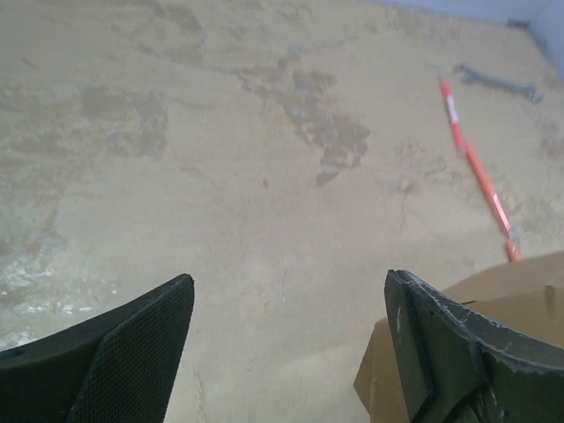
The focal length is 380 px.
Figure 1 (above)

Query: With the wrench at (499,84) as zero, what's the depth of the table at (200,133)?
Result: -8.2 inches.
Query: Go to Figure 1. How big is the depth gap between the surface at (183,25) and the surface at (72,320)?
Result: Looks like 6.9 inches.
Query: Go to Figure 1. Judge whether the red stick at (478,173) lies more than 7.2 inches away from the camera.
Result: yes
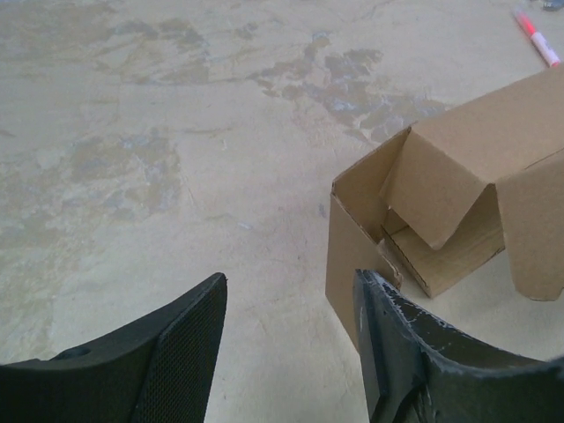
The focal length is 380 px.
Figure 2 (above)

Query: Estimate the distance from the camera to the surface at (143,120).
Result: 11.9 inches, roughly.
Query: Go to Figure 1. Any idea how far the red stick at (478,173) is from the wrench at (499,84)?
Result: They're about 9.0 inches apart.
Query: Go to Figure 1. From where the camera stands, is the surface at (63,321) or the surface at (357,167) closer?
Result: The surface at (63,321) is nearer.
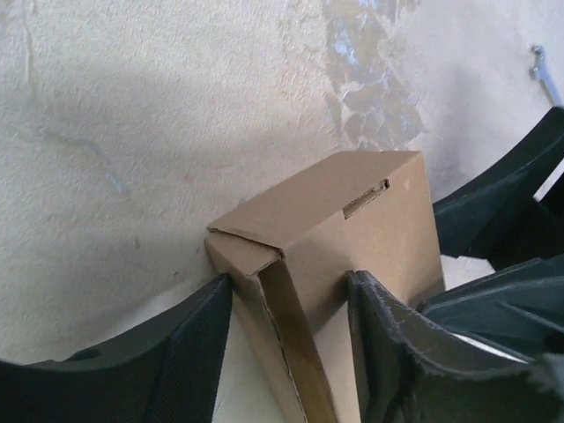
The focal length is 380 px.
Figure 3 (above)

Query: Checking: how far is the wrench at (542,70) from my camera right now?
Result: Approximately 15.9 inches.
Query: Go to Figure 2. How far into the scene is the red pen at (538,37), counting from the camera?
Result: 14.4 inches, roughly.
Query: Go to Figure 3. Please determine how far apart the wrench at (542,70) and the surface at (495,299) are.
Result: About 14.7 inches, straight-line.
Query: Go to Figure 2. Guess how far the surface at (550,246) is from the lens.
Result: Approximately 4.5 inches.
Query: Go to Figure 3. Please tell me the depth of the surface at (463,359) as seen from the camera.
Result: Estimated at 2.6 inches.
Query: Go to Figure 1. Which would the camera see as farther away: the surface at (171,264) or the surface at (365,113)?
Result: The surface at (365,113) is further.
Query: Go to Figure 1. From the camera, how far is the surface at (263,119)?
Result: It's 16.0 inches away.
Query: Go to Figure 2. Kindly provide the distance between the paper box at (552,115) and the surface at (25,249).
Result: My estimate is 11.9 inches.
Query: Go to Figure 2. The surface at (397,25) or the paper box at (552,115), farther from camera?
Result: That would be the surface at (397,25).
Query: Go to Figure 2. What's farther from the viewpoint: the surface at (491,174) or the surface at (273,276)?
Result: The surface at (273,276) is more distant.
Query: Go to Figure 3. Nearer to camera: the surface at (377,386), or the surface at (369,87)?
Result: That's the surface at (377,386).
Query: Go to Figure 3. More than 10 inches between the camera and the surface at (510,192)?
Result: no
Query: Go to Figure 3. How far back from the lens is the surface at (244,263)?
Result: 5.2 inches or so.
